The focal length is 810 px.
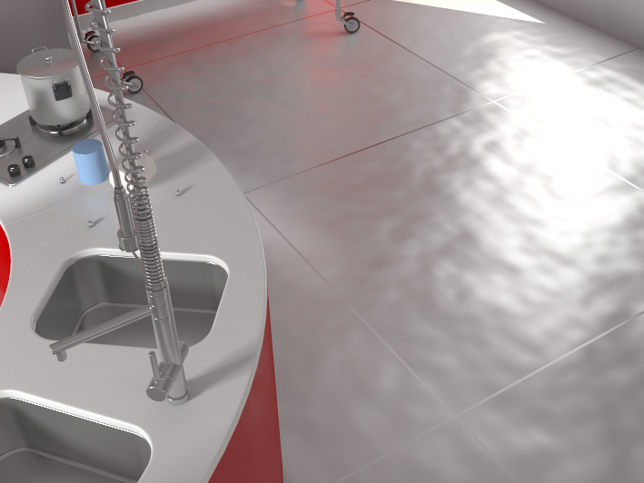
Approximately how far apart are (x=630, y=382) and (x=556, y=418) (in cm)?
32

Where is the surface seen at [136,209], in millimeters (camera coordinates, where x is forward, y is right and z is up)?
(1321, -306, 53)

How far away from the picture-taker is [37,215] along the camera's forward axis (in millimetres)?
2097

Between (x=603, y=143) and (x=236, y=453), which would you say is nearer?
(x=236, y=453)

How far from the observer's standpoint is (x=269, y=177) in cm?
376

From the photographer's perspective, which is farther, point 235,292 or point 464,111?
point 464,111

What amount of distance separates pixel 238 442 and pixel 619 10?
4043 millimetres

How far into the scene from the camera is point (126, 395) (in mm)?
1622

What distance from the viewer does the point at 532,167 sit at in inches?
149

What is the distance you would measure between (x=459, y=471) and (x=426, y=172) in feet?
5.35

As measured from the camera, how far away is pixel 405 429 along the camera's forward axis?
2.63m

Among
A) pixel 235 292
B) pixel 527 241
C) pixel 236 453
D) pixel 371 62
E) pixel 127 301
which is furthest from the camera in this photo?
pixel 371 62

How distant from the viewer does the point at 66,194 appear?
2.17 meters

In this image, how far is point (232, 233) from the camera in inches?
79.5

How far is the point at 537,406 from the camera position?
269 cm

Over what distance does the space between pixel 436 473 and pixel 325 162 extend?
176cm

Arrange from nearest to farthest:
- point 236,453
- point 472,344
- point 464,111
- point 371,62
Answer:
point 236,453 < point 472,344 < point 464,111 < point 371,62

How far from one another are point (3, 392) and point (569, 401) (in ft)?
6.01

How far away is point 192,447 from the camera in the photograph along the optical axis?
1523 mm

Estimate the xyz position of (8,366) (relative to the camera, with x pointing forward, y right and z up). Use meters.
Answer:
(1.69, -0.66, -0.26)

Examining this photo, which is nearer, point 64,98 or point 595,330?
point 64,98

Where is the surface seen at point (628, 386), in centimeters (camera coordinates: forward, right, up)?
(275, 103, -49)

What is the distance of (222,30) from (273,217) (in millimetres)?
2000
